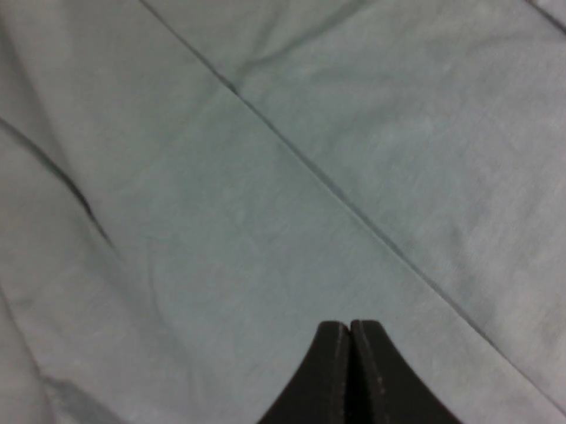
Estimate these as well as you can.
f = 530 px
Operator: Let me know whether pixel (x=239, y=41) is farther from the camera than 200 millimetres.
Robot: Yep.
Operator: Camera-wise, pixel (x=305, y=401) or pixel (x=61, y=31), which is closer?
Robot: Pixel (x=305, y=401).
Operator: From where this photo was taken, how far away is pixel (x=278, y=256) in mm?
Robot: 275 millimetres.
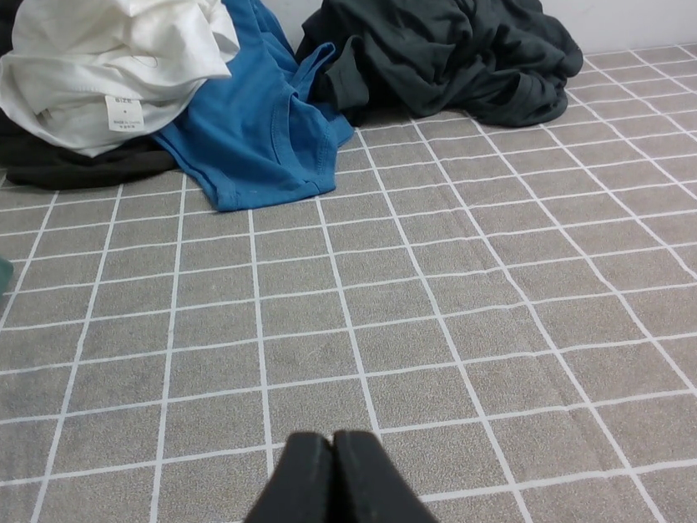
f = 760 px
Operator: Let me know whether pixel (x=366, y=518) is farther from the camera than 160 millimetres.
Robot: Nope.
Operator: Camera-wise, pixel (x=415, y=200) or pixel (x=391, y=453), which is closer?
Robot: Pixel (x=391, y=453).
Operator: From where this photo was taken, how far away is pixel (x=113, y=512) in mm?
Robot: 314 millimetres.
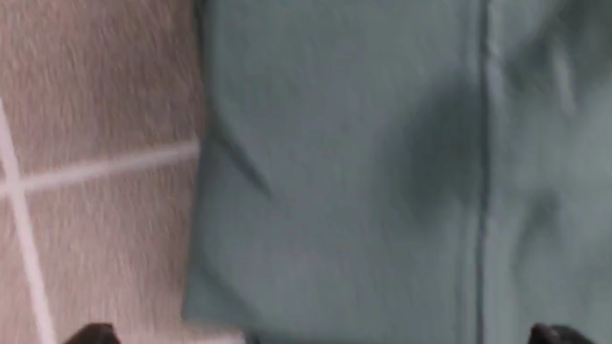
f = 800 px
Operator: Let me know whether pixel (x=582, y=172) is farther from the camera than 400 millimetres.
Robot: Nope.
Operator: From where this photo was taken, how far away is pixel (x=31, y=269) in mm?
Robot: 161 millimetres.
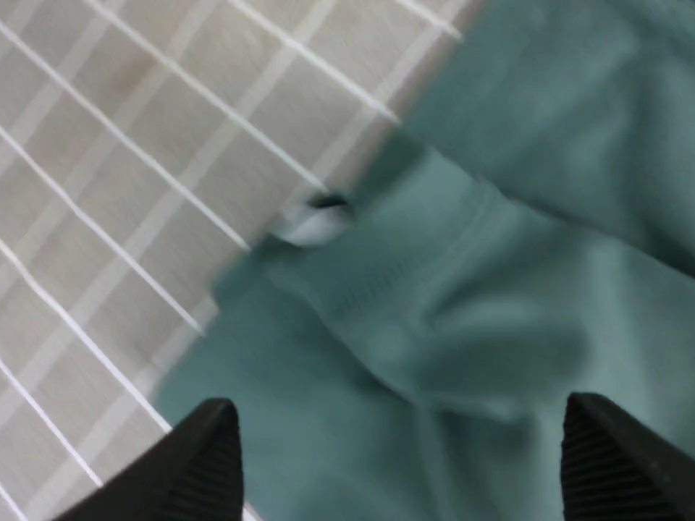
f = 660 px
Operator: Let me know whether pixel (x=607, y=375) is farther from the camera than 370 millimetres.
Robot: Nope.
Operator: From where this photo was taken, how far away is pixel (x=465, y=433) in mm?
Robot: 241 millimetres.
